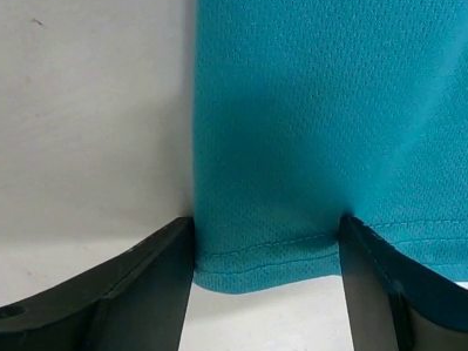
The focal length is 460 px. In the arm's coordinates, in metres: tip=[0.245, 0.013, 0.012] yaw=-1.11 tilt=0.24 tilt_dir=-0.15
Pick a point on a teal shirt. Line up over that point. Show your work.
Teal shirt: pixel (431, 65)
Spot straight below the gripper: (265, 227)
Offset right in the picture ≈ 0.045 m
Offset up in the picture ≈ 0.053 m
Picture right, in the arm's axes = (cos(yaw), sin(yaw)) = (cos(-1.11), sin(-1.11)) = (0.445, -0.896)
Picture up, in the arm's axes = (-sin(yaw), cos(yaw)) = (0.896, 0.445)
Move = offset right · picture right + offset up · picture up = 0.045 · (0.445, -0.896) + 0.053 · (0.896, 0.445) = (0.068, -0.017) m
Target = tip + move = (0.245, 0.013) + (0.068, -0.017) = (0.313, -0.004) m
Distance to move = √(0.068² + (-0.017)²) = 0.070 m
Lined up to begin with (within 0.02 m)? 0.070 ≥ 0.02, so no
